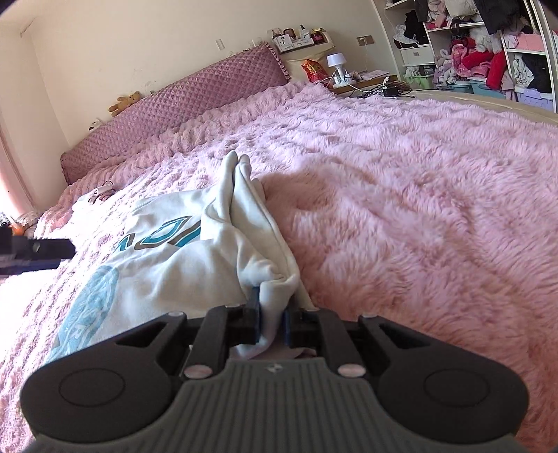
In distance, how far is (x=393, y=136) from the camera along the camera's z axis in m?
0.320

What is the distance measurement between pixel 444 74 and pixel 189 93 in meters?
2.021

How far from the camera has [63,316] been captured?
0.951ft

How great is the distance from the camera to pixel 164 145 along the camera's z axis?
1.432 m

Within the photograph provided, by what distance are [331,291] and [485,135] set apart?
26.2cm

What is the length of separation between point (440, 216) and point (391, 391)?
16.0 centimetres

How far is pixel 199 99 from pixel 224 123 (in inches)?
19.39

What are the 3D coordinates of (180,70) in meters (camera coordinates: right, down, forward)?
(-0.798, -1.394, 1.788)

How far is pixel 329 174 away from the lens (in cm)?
29.5

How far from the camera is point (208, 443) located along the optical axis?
0.037m

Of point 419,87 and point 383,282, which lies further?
point 419,87

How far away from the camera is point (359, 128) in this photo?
1.339ft

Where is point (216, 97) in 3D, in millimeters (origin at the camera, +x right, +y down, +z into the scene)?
(-429, -1011, 1696)

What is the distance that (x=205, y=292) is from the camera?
151mm

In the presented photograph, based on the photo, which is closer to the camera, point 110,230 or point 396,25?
point 110,230

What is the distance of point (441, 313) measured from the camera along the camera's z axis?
108 mm

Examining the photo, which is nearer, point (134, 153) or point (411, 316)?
point (411, 316)

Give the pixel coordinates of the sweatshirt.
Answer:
(174, 251)
